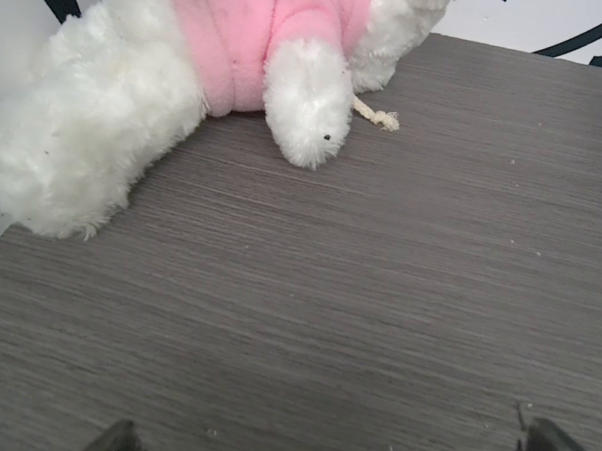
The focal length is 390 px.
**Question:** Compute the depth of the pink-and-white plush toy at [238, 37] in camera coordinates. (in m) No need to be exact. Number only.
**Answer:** 0.21

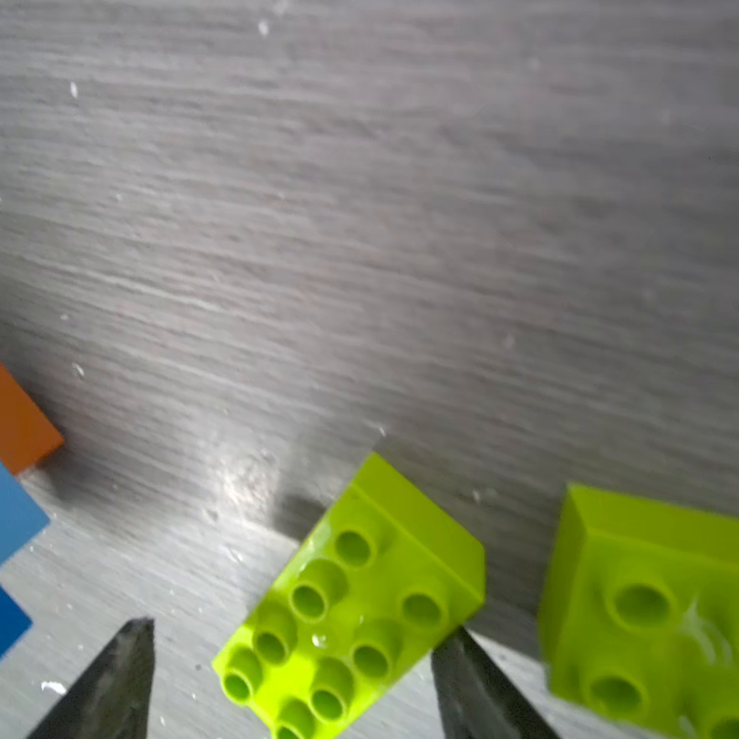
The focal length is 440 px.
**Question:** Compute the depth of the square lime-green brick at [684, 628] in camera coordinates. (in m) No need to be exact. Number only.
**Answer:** 0.07

